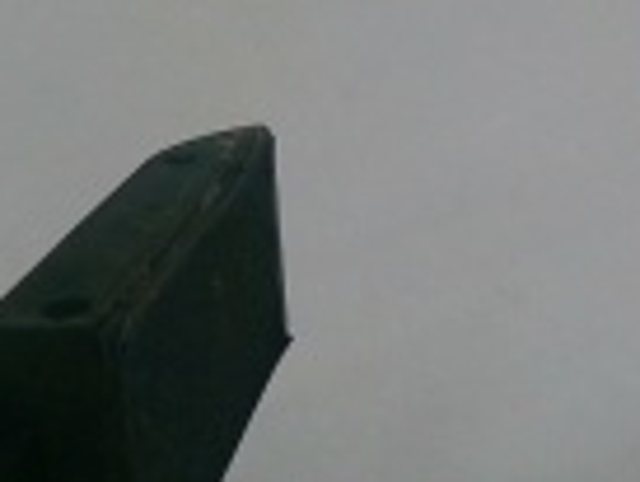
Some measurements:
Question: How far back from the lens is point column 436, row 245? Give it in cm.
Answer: 21.6 cm

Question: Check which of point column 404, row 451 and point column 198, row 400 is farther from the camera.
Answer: Point column 404, row 451

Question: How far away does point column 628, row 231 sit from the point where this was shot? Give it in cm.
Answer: 21.2 cm

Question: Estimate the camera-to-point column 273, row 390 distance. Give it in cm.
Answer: 19.7 cm

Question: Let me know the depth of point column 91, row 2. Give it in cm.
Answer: 28.2 cm

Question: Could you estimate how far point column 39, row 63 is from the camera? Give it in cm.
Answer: 26.6 cm

